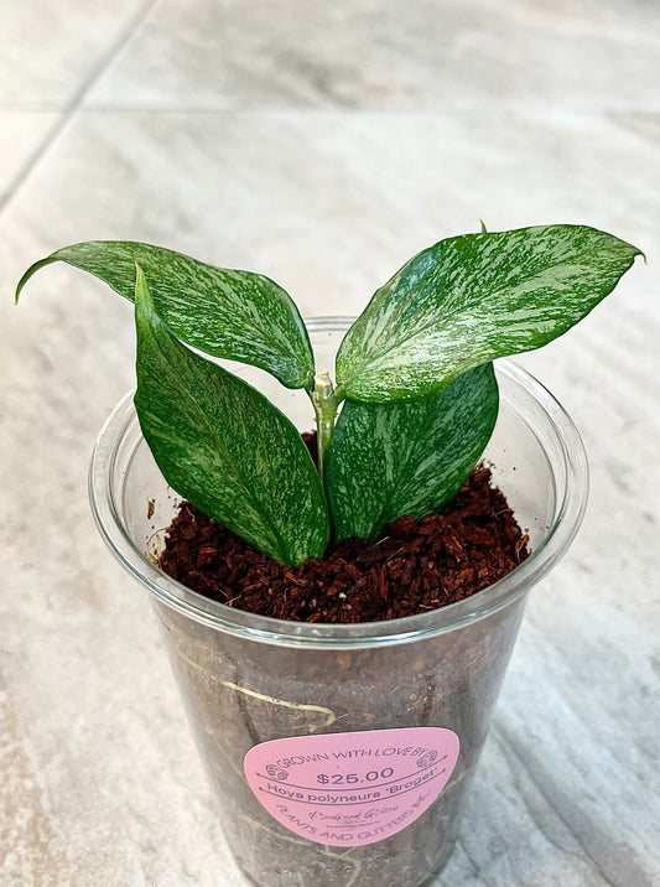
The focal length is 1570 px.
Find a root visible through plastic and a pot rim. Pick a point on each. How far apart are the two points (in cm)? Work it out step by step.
Root visible through plastic: at (263, 695), depth: about 31.2 cm
Pot rim: at (368, 629), depth: about 28.8 cm
Offset across the image: about 2.6 cm
Depth offset = 31.2 - 28.8 = 2.4 cm
Total distance = sqrt(offset across the image^2 + depth offset^2) = sqrt(2.6^2 + 2.4^2) = 3.5 cm
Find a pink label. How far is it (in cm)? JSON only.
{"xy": [353, 782], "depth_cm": 32.2}
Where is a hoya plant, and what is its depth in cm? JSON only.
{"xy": [373, 394], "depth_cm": 29.6}
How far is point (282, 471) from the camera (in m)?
0.30
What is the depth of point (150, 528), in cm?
34.5
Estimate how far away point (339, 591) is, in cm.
31.3
